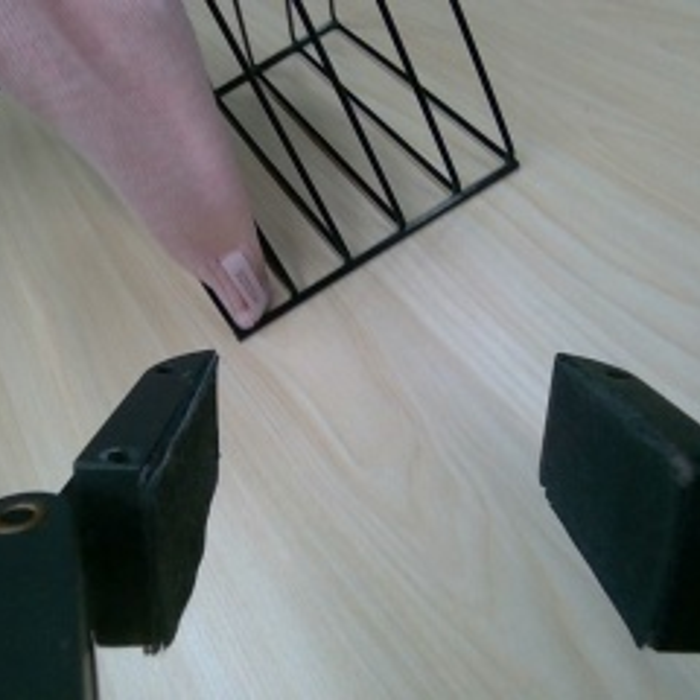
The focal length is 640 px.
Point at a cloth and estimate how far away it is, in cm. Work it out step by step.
Position in the image: (141, 118)
Endpoints: (97, 167), (202, 61)
Size in the image = sqrt((202 - 97)**2 + (167 - 61)**2) = 149 px
True size ~ 5.5 cm
Depth = focal length * true size / size in the image = 640 * 5.5 / 149 = 23.6 cm
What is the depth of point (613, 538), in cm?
8.3
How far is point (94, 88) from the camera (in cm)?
21.3
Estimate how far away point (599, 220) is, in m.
0.280
